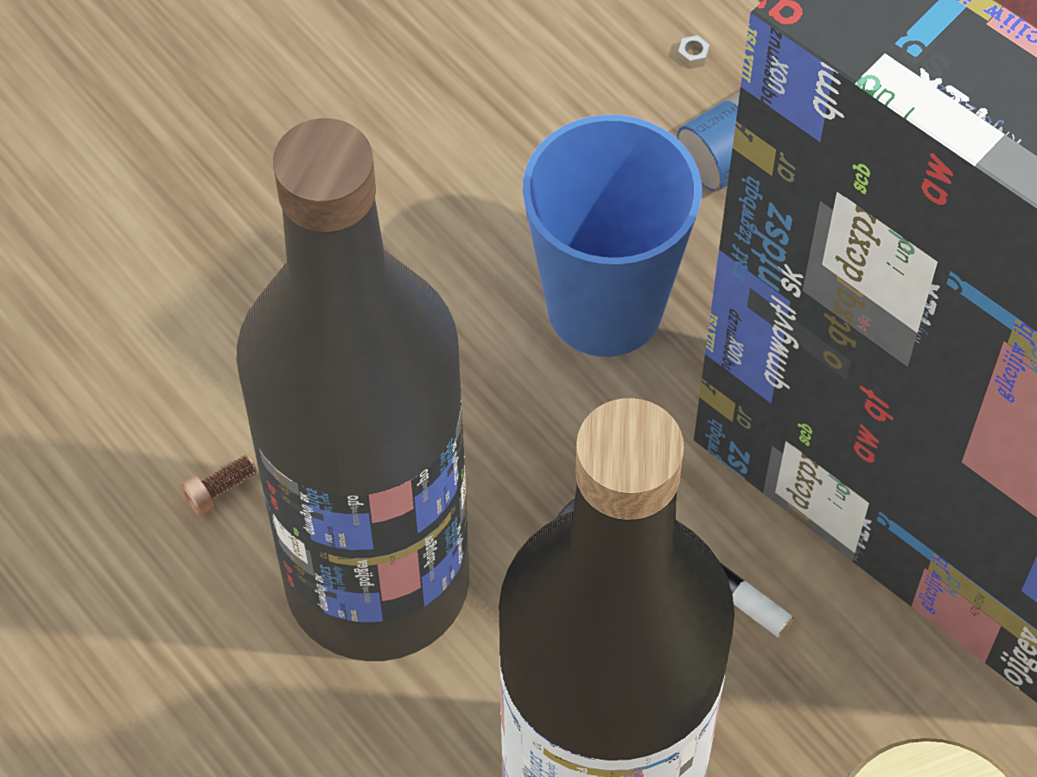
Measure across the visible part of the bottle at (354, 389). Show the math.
True size ≈ 7.3 cm
Edge pixels: (243, 395), (459, 384)
Size in the image = √((459 − 243)² + (395 − 384)²) = 216 px
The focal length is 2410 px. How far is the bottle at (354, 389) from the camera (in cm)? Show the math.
Depth = focal length × true size / size in the image = 2410 × 7.3 / 216 = 81.4 cm
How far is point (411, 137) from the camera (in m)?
1.090
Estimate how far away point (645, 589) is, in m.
0.724
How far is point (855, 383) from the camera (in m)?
0.879
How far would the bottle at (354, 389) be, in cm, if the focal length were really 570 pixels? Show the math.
Depth = focal length × true size / size in the image = 570 × 7.3 / 216 = 19.3 cm
